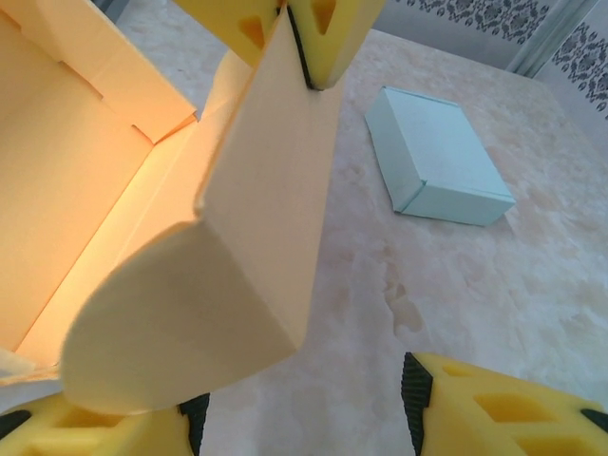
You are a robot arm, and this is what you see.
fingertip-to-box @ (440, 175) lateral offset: 0.12 meters right
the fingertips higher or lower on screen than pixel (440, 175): lower
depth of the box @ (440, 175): 0.33 meters
